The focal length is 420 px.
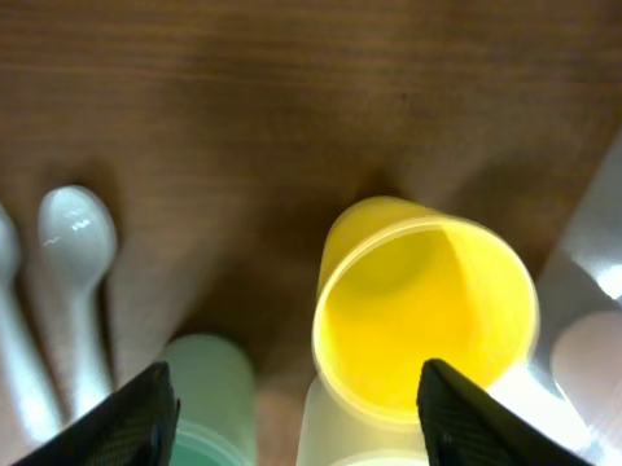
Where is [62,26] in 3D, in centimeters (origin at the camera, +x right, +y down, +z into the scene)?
(-11.5, -9.5, 19.0)

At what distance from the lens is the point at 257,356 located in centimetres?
24.2

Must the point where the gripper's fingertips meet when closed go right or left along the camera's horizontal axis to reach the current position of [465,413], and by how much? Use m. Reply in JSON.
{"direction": "right", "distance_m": 0.029}

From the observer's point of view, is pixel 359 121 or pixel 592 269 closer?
pixel 359 121

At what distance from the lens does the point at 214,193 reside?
214mm

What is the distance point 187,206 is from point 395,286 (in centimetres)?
11.5

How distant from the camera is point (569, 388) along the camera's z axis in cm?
25.3

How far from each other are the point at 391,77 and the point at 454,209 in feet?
0.24

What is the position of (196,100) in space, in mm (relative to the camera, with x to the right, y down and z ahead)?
(-55, -64, 201)

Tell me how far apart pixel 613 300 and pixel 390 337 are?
14.3cm

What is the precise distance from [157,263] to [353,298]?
0.347 feet

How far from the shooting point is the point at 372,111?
204mm

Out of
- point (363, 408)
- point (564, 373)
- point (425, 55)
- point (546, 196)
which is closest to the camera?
point (363, 408)

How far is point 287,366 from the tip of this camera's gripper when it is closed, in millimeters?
156

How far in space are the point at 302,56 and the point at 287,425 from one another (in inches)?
8.26

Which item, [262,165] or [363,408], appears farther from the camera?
[262,165]

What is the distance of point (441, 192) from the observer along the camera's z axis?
0.22m

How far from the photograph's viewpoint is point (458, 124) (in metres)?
0.21

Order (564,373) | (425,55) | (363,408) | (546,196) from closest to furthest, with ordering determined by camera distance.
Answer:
(363,408), (425,55), (546,196), (564,373)

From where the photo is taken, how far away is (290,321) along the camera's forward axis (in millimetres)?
236

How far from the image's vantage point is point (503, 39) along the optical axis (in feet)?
0.64

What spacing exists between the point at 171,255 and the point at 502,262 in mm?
161

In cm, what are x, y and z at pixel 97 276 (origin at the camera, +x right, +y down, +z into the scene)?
(-11.4, 2.3, 22.2)

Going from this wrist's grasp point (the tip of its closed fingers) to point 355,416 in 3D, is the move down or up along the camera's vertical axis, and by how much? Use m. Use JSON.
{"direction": "down", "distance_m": 0.045}

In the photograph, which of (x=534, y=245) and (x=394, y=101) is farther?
(x=534, y=245)

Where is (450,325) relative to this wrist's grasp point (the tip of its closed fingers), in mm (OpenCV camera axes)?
(61, 5, 82)

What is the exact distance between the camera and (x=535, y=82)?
202 mm
